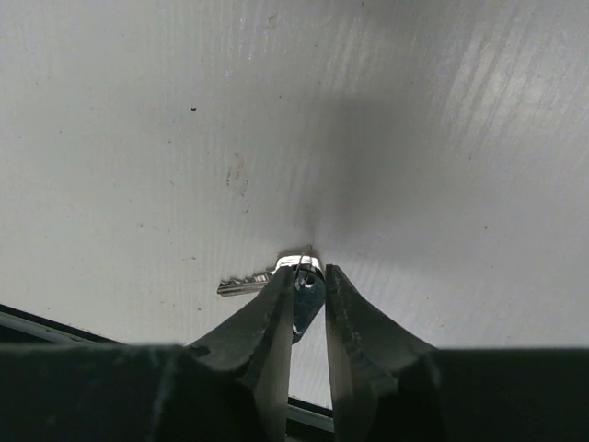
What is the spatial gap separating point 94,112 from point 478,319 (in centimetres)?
17.8

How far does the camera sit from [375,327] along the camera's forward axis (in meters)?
0.09

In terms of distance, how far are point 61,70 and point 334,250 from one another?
0.13 metres

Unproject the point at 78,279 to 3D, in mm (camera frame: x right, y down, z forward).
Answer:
(-110, 30, 207)

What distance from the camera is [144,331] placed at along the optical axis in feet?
0.70

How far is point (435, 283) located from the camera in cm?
15.8

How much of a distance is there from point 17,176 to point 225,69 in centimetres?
11.6

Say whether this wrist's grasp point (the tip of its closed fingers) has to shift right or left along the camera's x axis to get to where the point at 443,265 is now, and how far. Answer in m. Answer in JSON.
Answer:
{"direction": "right", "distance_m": 0.053}

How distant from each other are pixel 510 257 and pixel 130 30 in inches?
6.40

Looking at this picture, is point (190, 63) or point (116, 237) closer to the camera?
point (190, 63)

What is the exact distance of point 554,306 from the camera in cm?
15.0

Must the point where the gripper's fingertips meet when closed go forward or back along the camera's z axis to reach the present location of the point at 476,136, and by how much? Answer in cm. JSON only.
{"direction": "back", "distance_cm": 1.8}

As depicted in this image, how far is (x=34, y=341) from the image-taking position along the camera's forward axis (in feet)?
0.81

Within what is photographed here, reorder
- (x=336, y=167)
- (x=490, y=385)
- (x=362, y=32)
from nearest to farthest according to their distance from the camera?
(x=490, y=385)
(x=362, y=32)
(x=336, y=167)

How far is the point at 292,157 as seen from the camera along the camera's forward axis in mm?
150

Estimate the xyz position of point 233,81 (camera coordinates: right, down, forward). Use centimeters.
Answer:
(-2.2, -5.0, 14.3)

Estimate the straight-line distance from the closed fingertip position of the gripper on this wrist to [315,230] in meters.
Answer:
0.02

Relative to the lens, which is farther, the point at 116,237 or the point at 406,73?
the point at 116,237

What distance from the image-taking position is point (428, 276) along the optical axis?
0.16 m

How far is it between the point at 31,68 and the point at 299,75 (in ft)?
0.36

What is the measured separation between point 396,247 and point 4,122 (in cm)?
17.5

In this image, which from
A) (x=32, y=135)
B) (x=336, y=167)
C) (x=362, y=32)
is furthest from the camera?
(x=32, y=135)

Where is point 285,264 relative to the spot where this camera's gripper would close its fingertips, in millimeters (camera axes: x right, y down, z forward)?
(-9, 0, 21)

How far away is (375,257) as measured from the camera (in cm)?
16.0

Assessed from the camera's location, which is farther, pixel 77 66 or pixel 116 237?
pixel 116 237

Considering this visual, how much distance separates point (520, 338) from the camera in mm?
159

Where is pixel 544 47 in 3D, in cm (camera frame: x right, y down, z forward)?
(7.5, -5.2, 11.5)
